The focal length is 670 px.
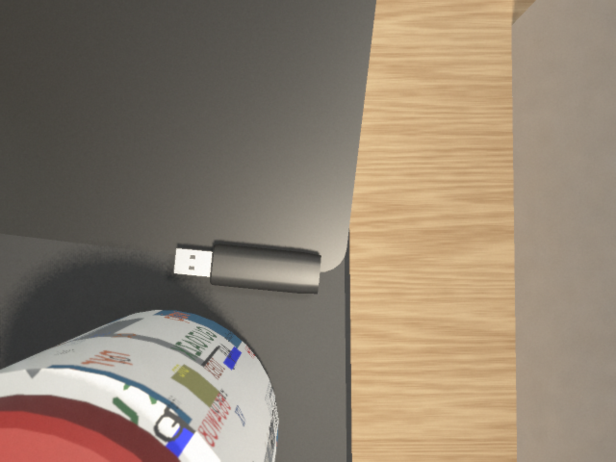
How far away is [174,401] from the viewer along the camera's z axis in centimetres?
12.5

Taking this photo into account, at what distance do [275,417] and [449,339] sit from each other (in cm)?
91.2

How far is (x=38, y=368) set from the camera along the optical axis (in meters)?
0.121

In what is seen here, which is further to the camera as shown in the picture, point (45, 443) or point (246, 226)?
point (246, 226)

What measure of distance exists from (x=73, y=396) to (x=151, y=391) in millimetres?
14

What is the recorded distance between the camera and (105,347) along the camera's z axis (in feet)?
0.472

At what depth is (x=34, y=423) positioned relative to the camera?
0.102 m

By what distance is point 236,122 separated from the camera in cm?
22.4

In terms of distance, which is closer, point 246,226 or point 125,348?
point 125,348

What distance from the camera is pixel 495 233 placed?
108.2 centimetres

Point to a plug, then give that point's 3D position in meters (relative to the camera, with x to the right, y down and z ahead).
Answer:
(252, 268), at (-0.018, 0.012, 0.212)

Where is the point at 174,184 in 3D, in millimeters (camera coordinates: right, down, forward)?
(-45, -16, 224)

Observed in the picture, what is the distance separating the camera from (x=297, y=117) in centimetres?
22.4

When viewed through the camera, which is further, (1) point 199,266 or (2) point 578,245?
(2) point 578,245

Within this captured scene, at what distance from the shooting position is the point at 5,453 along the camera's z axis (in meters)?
0.101

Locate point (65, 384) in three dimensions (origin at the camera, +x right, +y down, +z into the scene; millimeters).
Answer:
(-43, 27, 118)
